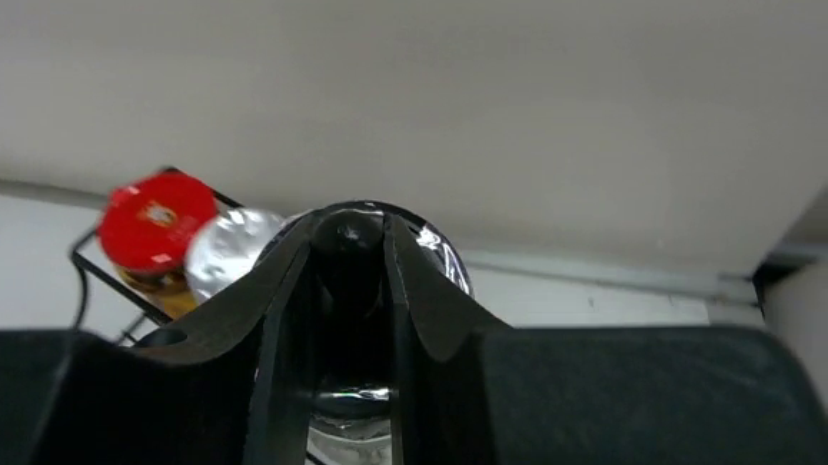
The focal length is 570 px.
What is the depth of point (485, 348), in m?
0.033
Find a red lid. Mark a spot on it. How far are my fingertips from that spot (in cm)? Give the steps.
Where the fingertips would meet: at (353, 229), depth ≈ 14.9 cm
Red lid: at (152, 216), depth ≈ 31.2 cm
Forward = object depth − fingertip depth = 31.2 − 14.9 = 16.3 cm
Right of the fingertips ≈ -11.7 cm
Down from the fingertips ≈ 1.5 cm
Straight-line distance = √(forward² + right² + down²) = √(16.3² + (-11.7)² + 1.5²) = 20.1 cm
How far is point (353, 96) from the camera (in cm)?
49.9
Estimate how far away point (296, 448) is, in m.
0.097
